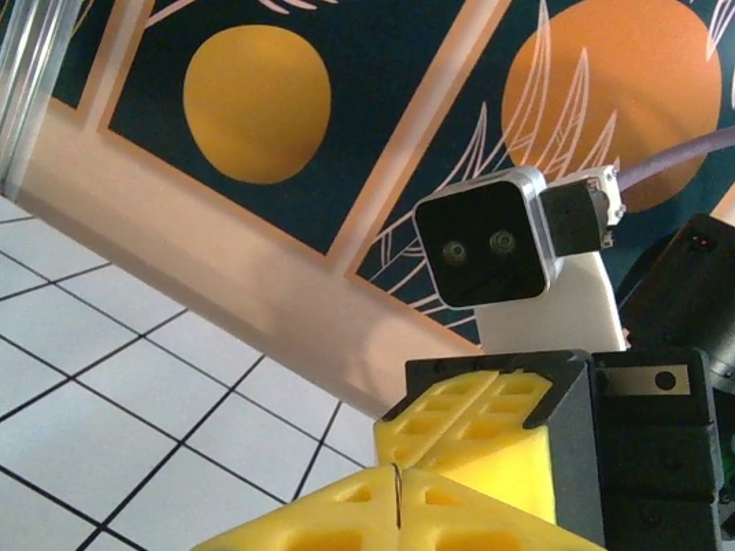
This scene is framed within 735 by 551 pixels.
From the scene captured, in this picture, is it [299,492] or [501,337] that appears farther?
[299,492]

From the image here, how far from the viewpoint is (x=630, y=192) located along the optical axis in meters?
0.594

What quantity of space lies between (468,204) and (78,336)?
420 mm

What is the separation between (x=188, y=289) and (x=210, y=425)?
281 millimetres

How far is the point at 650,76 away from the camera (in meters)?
0.566

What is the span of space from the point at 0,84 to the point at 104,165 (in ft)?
0.446

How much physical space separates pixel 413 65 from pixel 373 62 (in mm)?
44

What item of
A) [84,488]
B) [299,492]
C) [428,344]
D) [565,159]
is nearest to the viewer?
[84,488]

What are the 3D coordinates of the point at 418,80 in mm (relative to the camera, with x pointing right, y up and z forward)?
(57, 215, 606)

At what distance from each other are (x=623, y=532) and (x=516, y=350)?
0.068 meters

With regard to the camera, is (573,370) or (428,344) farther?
(428,344)

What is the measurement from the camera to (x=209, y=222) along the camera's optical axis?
68.2cm

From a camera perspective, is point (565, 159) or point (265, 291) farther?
point (265, 291)

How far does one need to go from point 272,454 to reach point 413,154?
0.360m

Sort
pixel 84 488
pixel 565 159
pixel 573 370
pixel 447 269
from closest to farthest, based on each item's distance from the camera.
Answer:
1. pixel 573 370
2. pixel 447 269
3. pixel 84 488
4. pixel 565 159

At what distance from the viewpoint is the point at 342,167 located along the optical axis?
2.105 ft

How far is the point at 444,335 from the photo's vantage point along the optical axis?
0.666 m

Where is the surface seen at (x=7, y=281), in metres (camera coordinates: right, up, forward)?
(-0.323, -0.006, 0.495)

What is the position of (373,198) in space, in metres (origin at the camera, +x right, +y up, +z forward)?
(0.008, 0.091, 0.643)

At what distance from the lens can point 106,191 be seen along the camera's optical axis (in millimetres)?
695

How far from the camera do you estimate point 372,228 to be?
65.2 centimetres

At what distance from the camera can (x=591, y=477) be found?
14.0 centimetres

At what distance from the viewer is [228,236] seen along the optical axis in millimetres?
682
